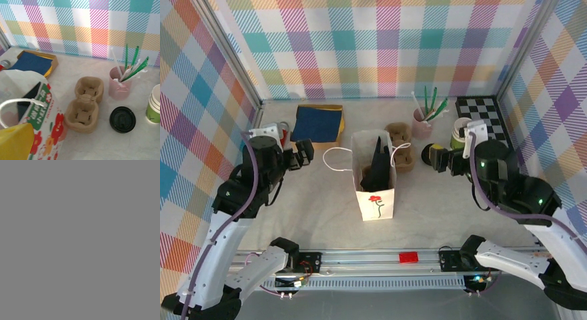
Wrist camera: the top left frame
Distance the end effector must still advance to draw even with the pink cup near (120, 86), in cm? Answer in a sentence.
In the gripper's forward direction, the gap from the tips to the pink cup near (120, 86) measures 35.8 cm.

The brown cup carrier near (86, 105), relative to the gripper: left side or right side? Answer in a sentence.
To center on the brown cup carrier near (86, 105), the arm must translate left.

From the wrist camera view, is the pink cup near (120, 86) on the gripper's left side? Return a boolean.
False

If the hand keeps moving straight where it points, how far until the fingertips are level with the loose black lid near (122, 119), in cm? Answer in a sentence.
The approach-axis offset between the TCP and the loose black lid near (122, 119) is 29.4 cm.

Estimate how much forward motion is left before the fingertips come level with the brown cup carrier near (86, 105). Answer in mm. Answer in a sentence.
For the fingertips to be even with the brown cup carrier near (86, 105), the arm must advance 310 mm.

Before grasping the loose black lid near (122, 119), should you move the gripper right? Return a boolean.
True

